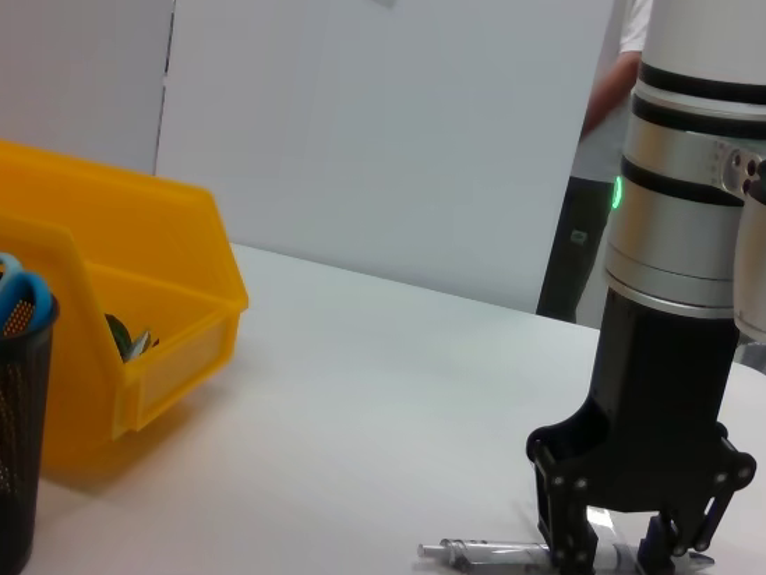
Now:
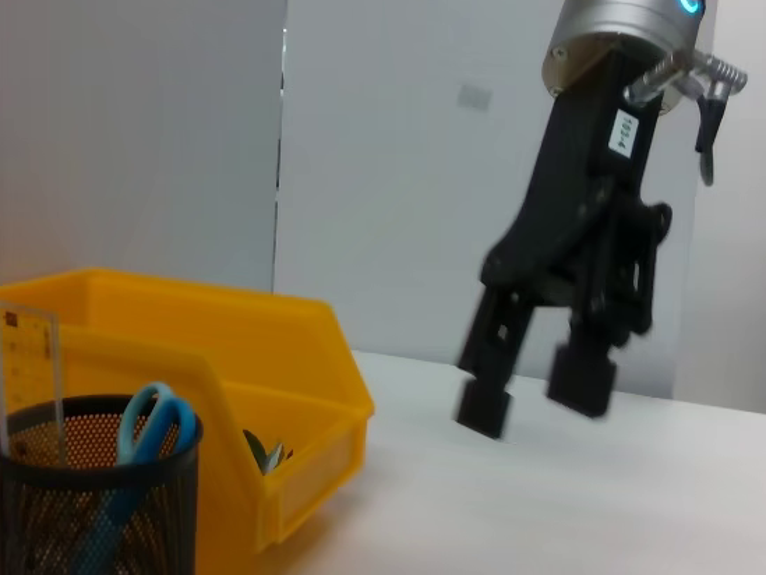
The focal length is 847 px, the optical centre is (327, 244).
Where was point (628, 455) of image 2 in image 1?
[491, 363]
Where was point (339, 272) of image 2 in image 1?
[226, 163]
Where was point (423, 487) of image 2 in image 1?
[291, 383]
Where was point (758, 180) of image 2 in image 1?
hidden
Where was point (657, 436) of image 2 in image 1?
[520, 347]
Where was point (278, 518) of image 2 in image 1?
[137, 406]
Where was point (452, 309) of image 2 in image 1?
[338, 210]
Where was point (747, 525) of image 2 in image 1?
hidden
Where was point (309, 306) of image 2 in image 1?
[189, 192]
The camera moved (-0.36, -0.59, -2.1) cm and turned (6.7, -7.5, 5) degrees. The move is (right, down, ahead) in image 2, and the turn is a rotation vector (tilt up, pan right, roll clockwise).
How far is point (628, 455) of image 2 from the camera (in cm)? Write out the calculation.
Match in image 1: (491, 363)
Lens distortion: small
With the camera's turn undone = (491, 363) rotated by (-6.7, 7.5, -5) degrees = (630, 452)
Parallax in y = 452 − 455 = -3 px, too small to triangulate
Estimated depth ≈ 62.3 cm
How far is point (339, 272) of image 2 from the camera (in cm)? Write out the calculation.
Match in image 1: (226, 163)
Lens distortion: small
With the camera's turn undone = (226, 163) rotated by (-6.7, 7.5, -5) degrees = (335, 267)
Parallax in y = 267 − 272 = -5 px, too small to triangulate
Estimated depth ≈ 86.6 cm
